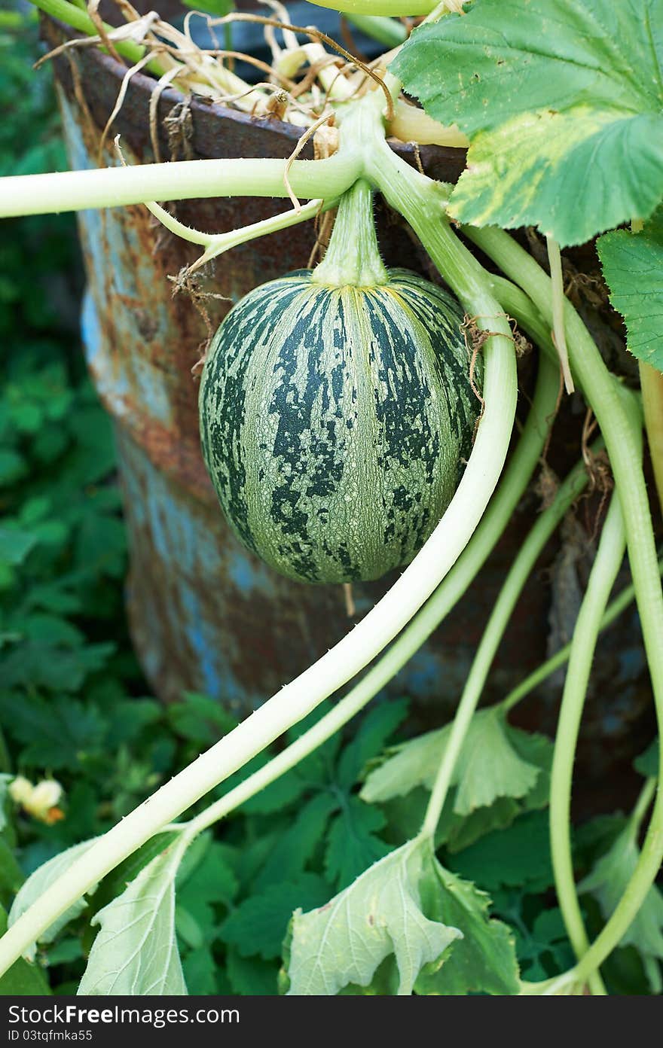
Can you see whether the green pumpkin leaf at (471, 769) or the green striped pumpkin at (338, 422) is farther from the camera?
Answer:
green pumpkin leaf
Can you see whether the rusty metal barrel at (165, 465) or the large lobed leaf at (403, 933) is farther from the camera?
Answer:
rusty metal barrel
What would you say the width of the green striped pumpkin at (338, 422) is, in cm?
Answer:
17.9
